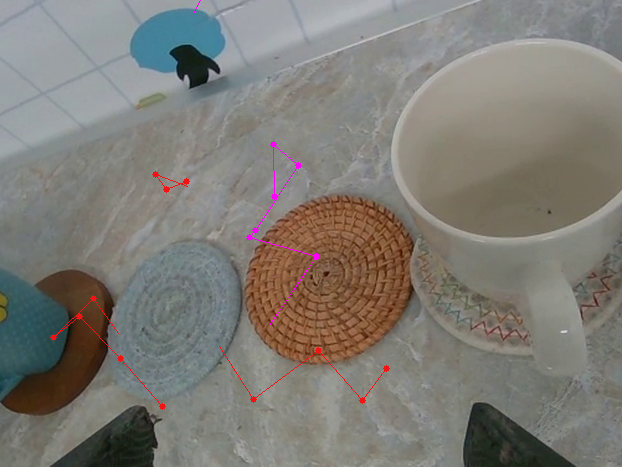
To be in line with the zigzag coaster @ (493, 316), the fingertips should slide 9 centimeters to the right.
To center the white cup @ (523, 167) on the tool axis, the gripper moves 10 centimeters to the right and 1 centimeter up.
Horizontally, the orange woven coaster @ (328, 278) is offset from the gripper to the right.
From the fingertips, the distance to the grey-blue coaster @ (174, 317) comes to 24 centimeters.
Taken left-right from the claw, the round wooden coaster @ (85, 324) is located 16 centimeters to the left.
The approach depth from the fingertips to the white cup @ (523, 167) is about 15 centimeters.
